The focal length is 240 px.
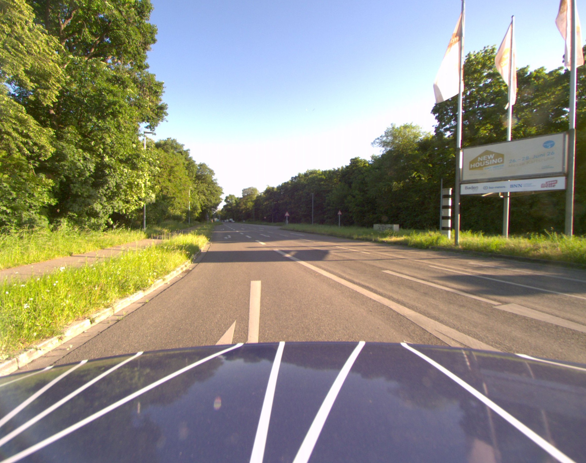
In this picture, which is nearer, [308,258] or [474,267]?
[474,267]

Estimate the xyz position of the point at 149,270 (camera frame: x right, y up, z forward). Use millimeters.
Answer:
(-4023, -1074, 6478)

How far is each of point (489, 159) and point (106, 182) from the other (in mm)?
18564

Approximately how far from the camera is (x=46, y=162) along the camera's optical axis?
11.0 m

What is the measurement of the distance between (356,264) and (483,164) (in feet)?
24.2

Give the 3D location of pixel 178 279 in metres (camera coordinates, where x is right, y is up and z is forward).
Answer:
(-3.48, -1.43, 7.03)

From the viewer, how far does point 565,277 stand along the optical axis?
21.8 feet

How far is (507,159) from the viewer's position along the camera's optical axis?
9.94 meters

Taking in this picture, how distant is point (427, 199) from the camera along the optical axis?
33.0 metres

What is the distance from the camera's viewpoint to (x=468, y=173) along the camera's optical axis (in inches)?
424

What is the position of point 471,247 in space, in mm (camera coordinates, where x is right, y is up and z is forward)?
(7470, -649, 10340)

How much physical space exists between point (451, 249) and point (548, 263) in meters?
3.37

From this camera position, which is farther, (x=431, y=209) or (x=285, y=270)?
(x=431, y=209)

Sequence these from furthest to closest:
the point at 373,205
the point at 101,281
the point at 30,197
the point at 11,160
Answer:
the point at 373,205
the point at 30,197
the point at 11,160
the point at 101,281

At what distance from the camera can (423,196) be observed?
32.5m

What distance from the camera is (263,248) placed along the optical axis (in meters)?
13.7

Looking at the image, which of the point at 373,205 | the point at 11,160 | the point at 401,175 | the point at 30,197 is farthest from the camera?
the point at 373,205

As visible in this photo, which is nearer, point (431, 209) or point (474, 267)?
point (474, 267)

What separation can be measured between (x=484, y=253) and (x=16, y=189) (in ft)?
63.6

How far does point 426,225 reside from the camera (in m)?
31.2

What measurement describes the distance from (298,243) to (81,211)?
12.4 m

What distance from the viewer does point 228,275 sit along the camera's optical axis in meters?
7.38

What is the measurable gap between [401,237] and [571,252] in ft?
30.5
